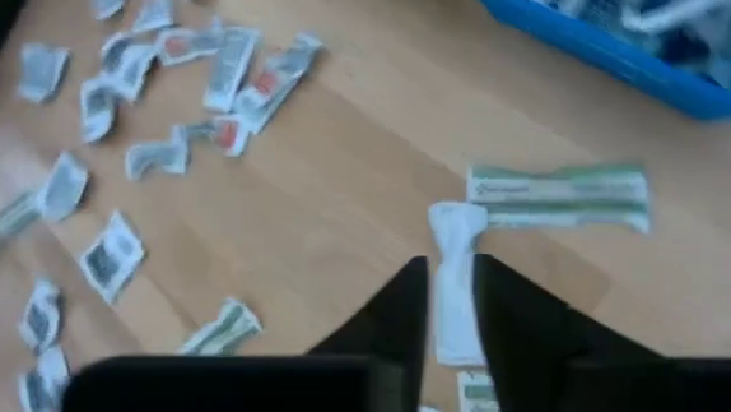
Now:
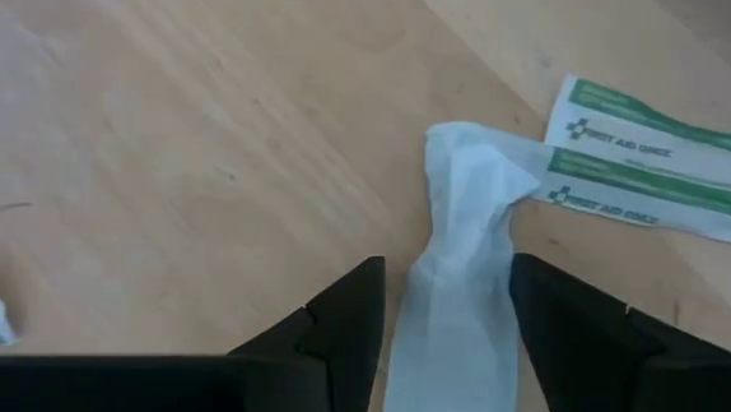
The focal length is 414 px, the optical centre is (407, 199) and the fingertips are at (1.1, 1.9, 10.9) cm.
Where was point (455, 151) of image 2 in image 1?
[442, 216]
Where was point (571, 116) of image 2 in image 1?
[476, 183]
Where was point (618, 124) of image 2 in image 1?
[498, 181]
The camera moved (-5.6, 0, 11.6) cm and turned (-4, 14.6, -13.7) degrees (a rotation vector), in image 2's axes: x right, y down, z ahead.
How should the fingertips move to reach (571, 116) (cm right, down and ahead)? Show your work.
Same point in image 1: (476, 183)
Lens distortion: small
Corrected for the turn = (476, 183) rotated by (4, -14.6, 13.7) degrees = (376, 159)
Disparity in x = 376 - 571 = -195 px
Pixels from centre = 376 - 407 = -31 px
Depth = (focal length × move right - pixels from centre × move ahead) / disparity = (414 × (-5.6) - (-31) × 11.6) / (-195) = (-2318.4 - (-359.6)) / (-195) = -1958.8 / (-195) = 10.0 cm
Right of the camera = (x - centre x) × depth / focal length = (571 - 407) × 10.0 / 414 = 4.0 cm
Down from the camera = (y - centre y) × depth / focal length = (116 - 199) × 10.0 / 414 = -2.0 cm
Offset = (right, down, depth) - fingertips = (4.0, -2.0, 10.0) - (1.1, 1.9, 10.9) = (2.9, -3.9, -0.9) cm
Would the fingertips close on that exact spot? no
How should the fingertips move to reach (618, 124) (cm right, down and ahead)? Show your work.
Same point in image 1: (498, 181)
Lens distortion: small
Corrected for the turn = (498, 181) rotated by (4, -14.6, 13.7) degrees = (397, 162)
Disparity in x = 397 - 618 = -221 px
Pixels from centre = 397 - 407 = -10 px
Depth = (focal length × move right - pixels from centre × move ahead) / disparity = (414 × (-5.6) - (-10) × 11.6) / (-221) = (-2318.4 - (-116)) / (-221) = -2202.4 / (-221) = 10.0 cm
Right of the camera = (x - centre x) × depth / focal length = (618 - 407) × 10.0 / 414 = 5.1 cm
Down from the camera = (y - centre y) × depth / focal length = (124 - 199) × 10.0 / 414 = -1.8 cm
Offset = (right, down, depth) - fingertips = (5.1, -1.8, 10.0) - (1.1, 1.9, 10.9) = (4.0, -3.7, -0.9) cm
Would the fingertips close on that exact spot? no
